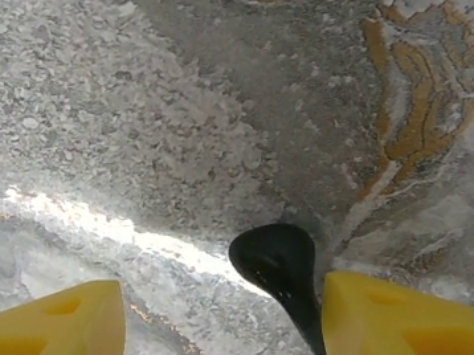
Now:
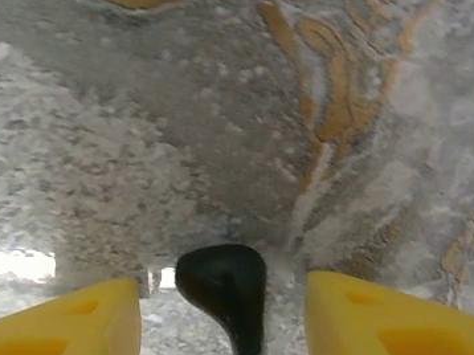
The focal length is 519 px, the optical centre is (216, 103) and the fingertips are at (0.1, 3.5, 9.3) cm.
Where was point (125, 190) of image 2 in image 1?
[201, 155]
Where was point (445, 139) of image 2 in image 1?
out of view
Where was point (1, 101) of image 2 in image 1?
[117, 52]
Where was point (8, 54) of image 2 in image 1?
[132, 14]
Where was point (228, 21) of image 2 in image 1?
[330, 29]
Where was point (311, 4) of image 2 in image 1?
[412, 31]
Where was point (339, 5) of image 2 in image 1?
[437, 38]
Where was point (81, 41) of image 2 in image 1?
[197, 17]
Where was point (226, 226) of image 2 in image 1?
[282, 212]
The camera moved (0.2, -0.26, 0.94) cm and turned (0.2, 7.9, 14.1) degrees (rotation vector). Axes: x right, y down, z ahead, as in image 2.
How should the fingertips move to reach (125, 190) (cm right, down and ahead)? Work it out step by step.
Same point in image 1: (201, 155)
Lens distortion: small
Without the rotation = (201, 155) rotated by (-0.2, -7.9, -14.1) degrees = (143, 168)
Shift in y = 168 - 190 = -22 px
Pixels from centre = 168 - 103 = 65 px
Depth = (focal length * move down - pixels from centre * move ahead) / shift = (519 * (-0.26) - 65 * 0.94) / (-22) = (-134.94 - 61.1) / (-22) = -196.04 / (-22) = 8.9 cm
Right of the camera = (x - centre x) * depth / focal length = (125 - 216) * 8.9 / 519 = -1.6 cm
Down from the camera = (y - centre y) * depth / focal length = (190 - 103) * 8.9 / 519 = 1.5 cm
From the fingertips = (right, down, depth) - fingertips = (-1.6, 1.5, 8.9) - (0.1, 3.5, 9.3) = (-1.7, -2.0, -0.4) cm
Would the fingertips close on that exact spot? no
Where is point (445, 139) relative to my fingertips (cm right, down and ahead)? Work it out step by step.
Same point in image 1: out of view, so can't triangulate
Estimated depth ≈ 9.2 cm
Right of the camera = (x - centre x) * depth / focal length = (445 - 216) * 9.2 / 519 = 4.1 cm
Down from the camera = (y - centre y) * depth / focal length = (139 - 103) * 9.2 / 519 = 0.6 cm
From the fingertips = (right, down, depth) - fingertips = (4.1, 0.6, 9.2) - (0.1, 3.5, 9.3) = (4.0, -2.9, -0.1) cm
Would the fingertips close on that exact spot? no
